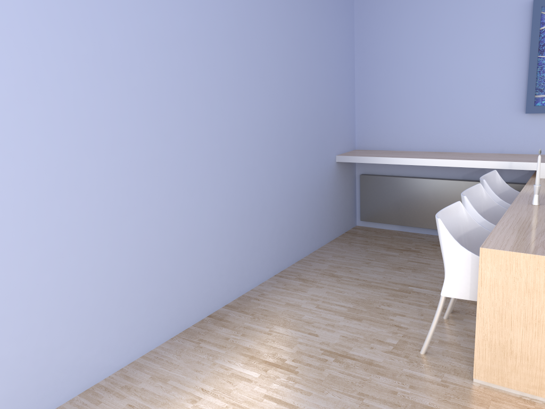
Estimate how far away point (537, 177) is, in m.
2.87
